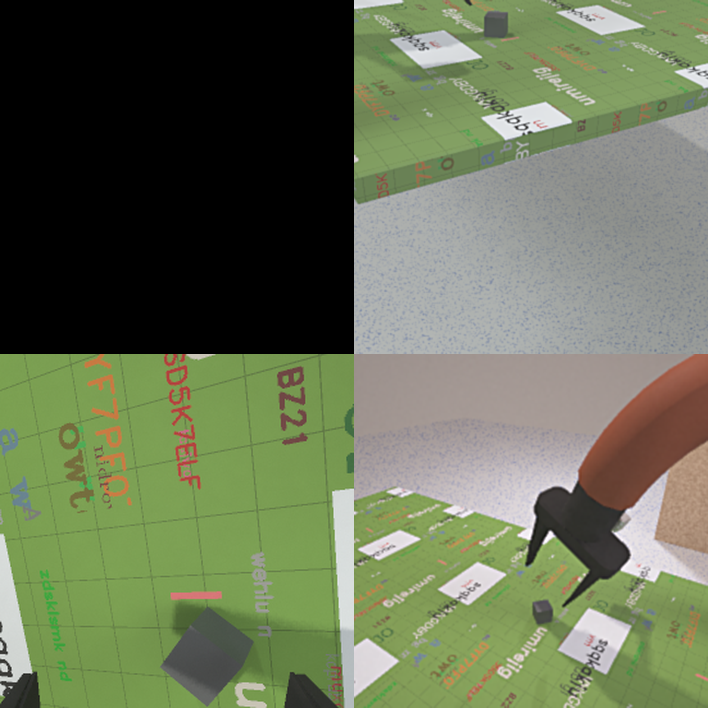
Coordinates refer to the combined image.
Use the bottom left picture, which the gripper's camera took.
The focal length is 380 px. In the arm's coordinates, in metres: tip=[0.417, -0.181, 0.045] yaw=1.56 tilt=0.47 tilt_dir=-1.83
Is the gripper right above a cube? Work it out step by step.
Cube: at (208, 655)
Where the gripper would land: (197, 646)
Gap right in the picture ≈ 0.005 m
Gap up in the picture ≈ -0.003 m
Picture right, in the arm's axes = (cos(yaw), sin(yaw)) = (cos(1.56), sin(1.56)) = (0.011, 1.000)
Picture up, in the arm's axes = (-sin(yaw), cos(yaw)) = (-1.000, 0.011)
Move = gap right × picture right + gap up × picture up = 0.005 × (0.011, 1.000) + (-0.003) × (-1.000, 0.011) = (0.003, 0.005) m
New position = tip + move = (0.417, -0.181) + (0.003, 0.005) = (0.420, -0.176) m
Distance to move = √(0.003² + 0.005²) = 0.006 m
Lined up (within 0.02 m)? 0.006 < 0.02, so yes
